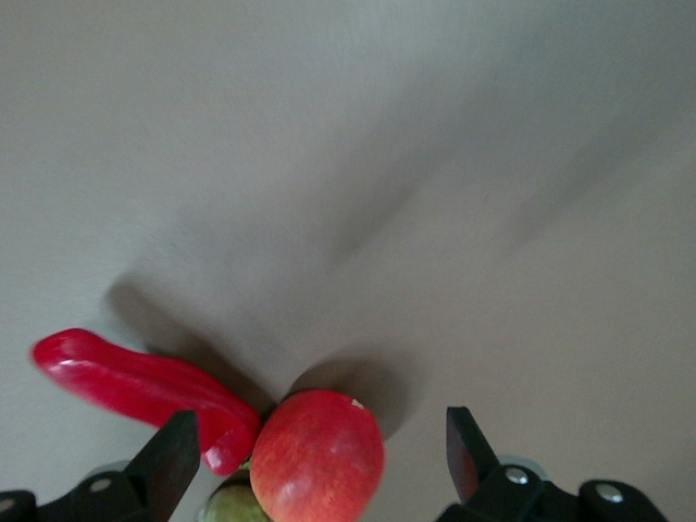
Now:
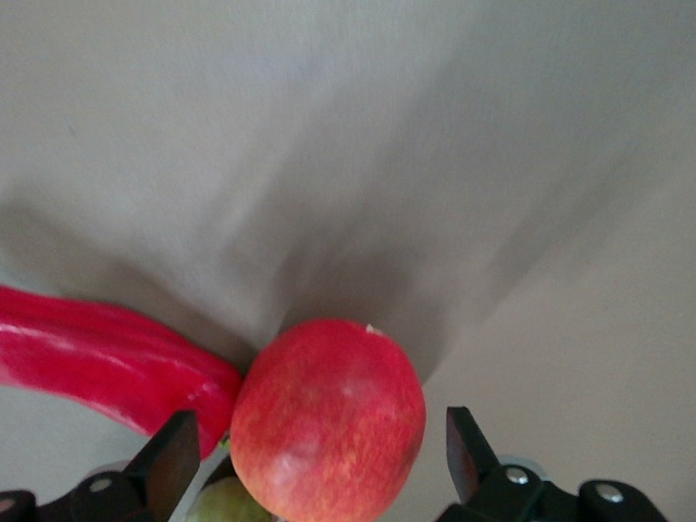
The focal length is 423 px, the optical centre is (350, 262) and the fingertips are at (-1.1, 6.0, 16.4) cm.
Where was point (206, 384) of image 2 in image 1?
[238, 425]
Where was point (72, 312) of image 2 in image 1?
[155, 366]
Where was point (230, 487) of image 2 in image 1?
[238, 492]
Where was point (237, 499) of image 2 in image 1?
[244, 504]
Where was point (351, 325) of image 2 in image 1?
[342, 399]
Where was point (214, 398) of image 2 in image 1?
[242, 435]
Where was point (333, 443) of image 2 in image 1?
[321, 483]
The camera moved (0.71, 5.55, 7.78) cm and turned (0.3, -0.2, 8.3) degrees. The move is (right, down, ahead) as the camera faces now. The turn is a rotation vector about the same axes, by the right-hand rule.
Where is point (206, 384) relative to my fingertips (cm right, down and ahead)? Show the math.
In image 1: (238, 425)
Lens distortion: small
Without the rotation = (238, 425) rotated by (-0.3, 0.2, -8.3) degrees = (264, 442)
Disparity in x = 264 - 206 = 58 px
Pixels from centre = 264 - 350 = -86 px
Depth = (focal length × move right - pixels from centre × move ahead) / disparity = (423 × 0.71 - (-86) × 7.78) / 58 = (300.33 - (-669.08)) / 58 = 969.41 / 58 = 16.7 cm
Right of the camera = (x - centre x) × depth / focal length = (206 - 350) × 16.7 / 423 = -5.7 cm
Down from the camera = (y - centre y) × depth / focal length = (384 - 262) × 16.7 / 423 = 4.8 cm
Offset = (right, down, depth) - fingertips = (-5.7, 4.8, 16.7) - (-1.1, 6.0, 16.4) = (-4.6, -1.2, 0.3) cm
Between the fingers? maybe
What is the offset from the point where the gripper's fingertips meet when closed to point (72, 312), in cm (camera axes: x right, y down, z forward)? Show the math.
In image 1: (155, 366)
Lens distortion: small
Without the rotation = (155, 366) rotated by (-0.3, 0.2, -8.3) degrees = (174, 395)
Disparity in x = 174 - 72 = 102 px
Pixels from centre = 174 - 350 = -176 px
Depth = (focal length × move right - pixels from centre × move ahead) / disparity = (423 × 0.71 - (-176) × 7.78) / 102 = (300.33 - (-1369.28)) / 102 = 1669.61 / 102 = 16.4 cm
Right of the camera = (x - centre x) × depth / focal length = (72 - 350) × 16.4 / 423 = -10.8 cm
Down from the camera = (y - centre y) × depth / focal length = (312 - 262) × 16.4 / 423 = 1.9 cm
Offset = (right, down, depth) - fingertips = (-10.8, 1.9, 16.4) - (-1.1, 6.0, 16.4) = (-9.7, -4.1, 0.0) cm
Between the fingers? no
